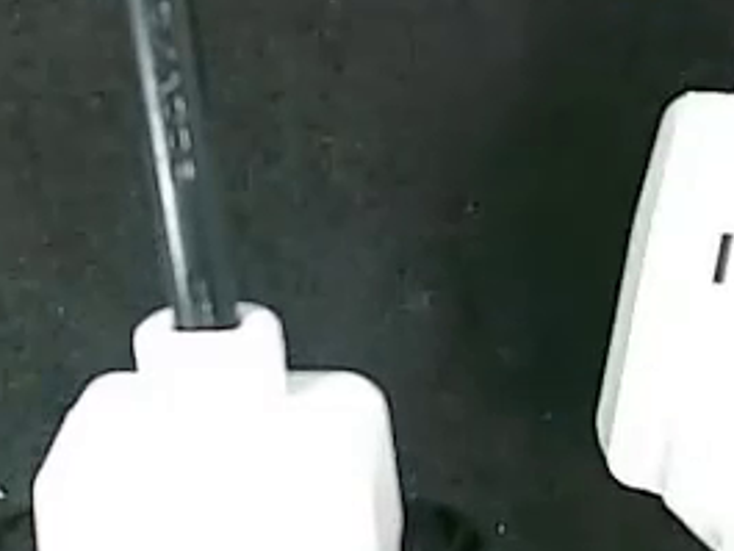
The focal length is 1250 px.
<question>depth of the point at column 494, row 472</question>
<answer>6.8in.</answer>
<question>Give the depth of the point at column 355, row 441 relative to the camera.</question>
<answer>4.4in.</answer>
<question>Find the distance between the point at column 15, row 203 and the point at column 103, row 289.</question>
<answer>0.7in.</answer>
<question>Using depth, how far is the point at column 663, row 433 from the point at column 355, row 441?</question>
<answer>2.1in.</answer>
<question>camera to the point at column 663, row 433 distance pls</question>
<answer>6.0in.</answer>
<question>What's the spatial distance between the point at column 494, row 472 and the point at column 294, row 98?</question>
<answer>2.3in.</answer>
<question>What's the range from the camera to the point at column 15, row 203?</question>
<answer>6.7in.</answer>
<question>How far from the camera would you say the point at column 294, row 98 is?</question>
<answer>6.5in.</answer>
